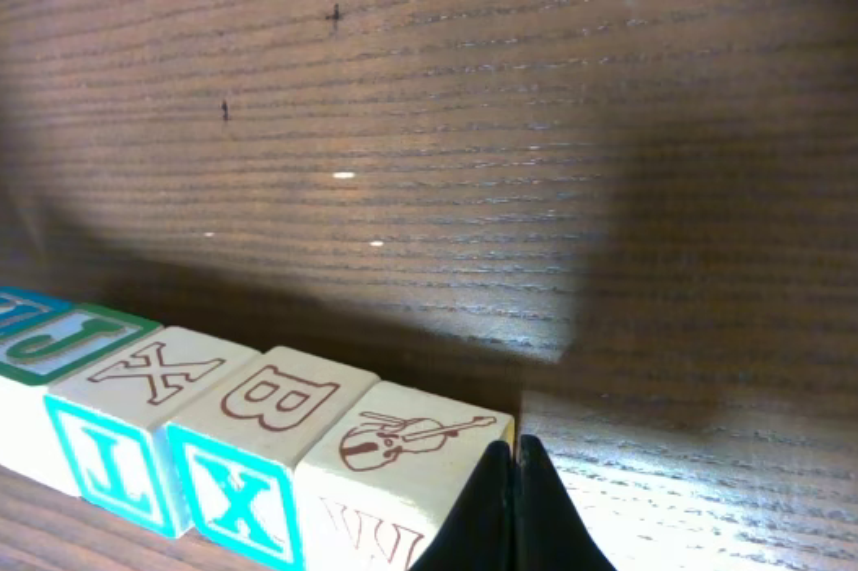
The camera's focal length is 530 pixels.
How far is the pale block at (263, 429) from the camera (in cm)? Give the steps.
Physical span ~ 4.1 cm
Opposite edges: (222, 543), (292, 351)
Apparent span = sqrt((292 - 222)**2 + (543 - 351)**2) = 204 px
Depth = focal length * physical span / apparent span = 530 * 4.1 / 204 = 10.7 cm
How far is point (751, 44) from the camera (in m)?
0.093
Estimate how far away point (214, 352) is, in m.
0.122
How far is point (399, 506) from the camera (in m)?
0.085
